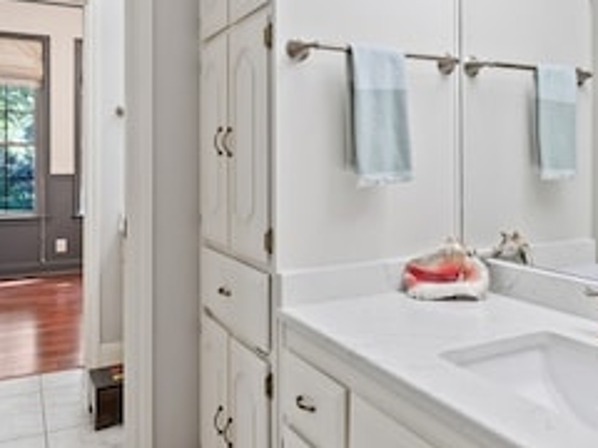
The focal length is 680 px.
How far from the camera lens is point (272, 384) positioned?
1.82 metres

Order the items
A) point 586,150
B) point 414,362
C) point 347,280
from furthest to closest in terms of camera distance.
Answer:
1. point 347,280
2. point 586,150
3. point 414,362

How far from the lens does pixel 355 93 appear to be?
178 centimetres

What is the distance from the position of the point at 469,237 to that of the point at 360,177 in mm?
406

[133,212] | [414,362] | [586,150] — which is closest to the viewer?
[414,362]

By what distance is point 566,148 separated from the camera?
163cm

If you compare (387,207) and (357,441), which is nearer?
(357,441)

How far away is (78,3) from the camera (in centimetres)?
399

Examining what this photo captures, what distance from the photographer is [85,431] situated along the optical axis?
3.25 m

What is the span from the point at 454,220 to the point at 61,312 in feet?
13.9

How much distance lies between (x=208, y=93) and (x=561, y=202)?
1.25 metres

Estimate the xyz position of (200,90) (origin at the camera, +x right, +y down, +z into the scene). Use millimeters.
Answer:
(-319, -477, 2494)

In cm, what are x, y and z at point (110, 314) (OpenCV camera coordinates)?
(-95, 46, 410)

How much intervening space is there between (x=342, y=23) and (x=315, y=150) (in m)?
0.35

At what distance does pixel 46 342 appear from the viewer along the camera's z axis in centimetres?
477

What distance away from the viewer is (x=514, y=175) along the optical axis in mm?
1845

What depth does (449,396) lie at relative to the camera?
3.42 feet

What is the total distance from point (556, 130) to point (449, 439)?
0.95 metres

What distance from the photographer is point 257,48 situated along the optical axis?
1.87 m

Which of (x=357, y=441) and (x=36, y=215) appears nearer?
(x=357, y=441)

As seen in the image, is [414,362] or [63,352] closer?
[414,362]

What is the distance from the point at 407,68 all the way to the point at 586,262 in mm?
726

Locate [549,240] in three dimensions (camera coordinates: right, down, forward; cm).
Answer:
(67, 4, 173)
